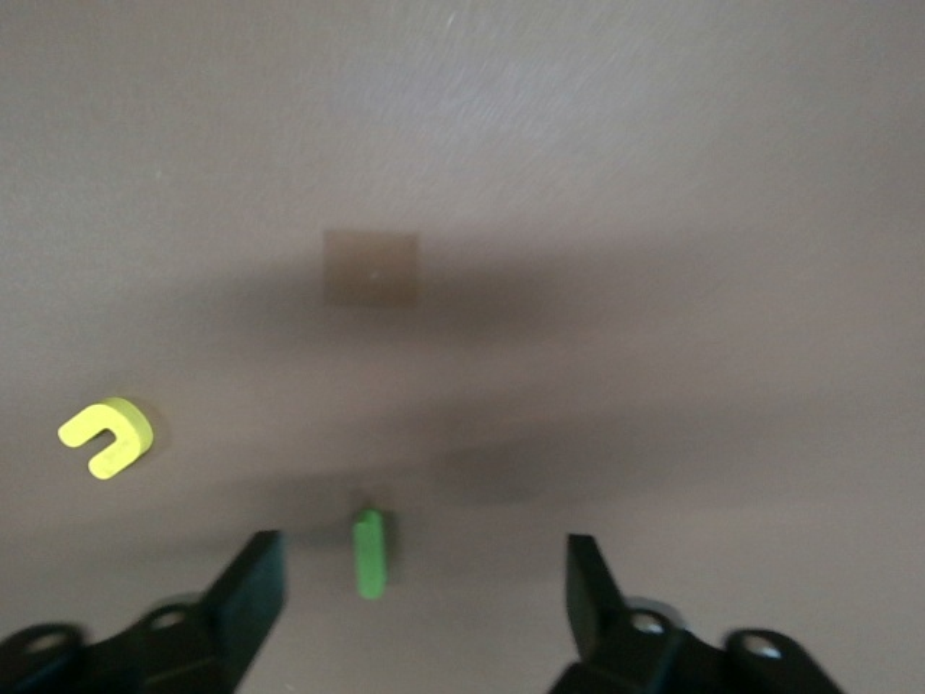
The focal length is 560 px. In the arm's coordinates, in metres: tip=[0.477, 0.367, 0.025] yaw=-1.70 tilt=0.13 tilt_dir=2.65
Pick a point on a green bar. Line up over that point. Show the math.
Green bar: pixel (370, 524)
Spot straight below the gripper: (438, 497)
Offset right in the picture ≈ -0.023 m
Offset up in the picture ≈ -0.008 m
Picture right, in the arm's axes = (cos(yaw), sin(yaw)) = (cos(-1.70), sin(-1.70)) = (-0.129, -0.992)
Picture up, in the arm's axes = (-sin(yaw), cos(yaw)) = (0.992, -0.129)
Move = offset right · picture right + offset up · picture up = -0.023 · (-0.129, -0.992) + (-0.008) · (0.992, -0.129) = (-0.005, 0.024) m
Target = tip + move = (0.477, 0.367) + (-0.005, 0.024) = (0.472, 0.391) m
Distance to move = √((-0.005)² + 0.024²) = 0.025 m
Lined up before moving (within 0.02 m)? 0.025 ≥ 0.02, so no
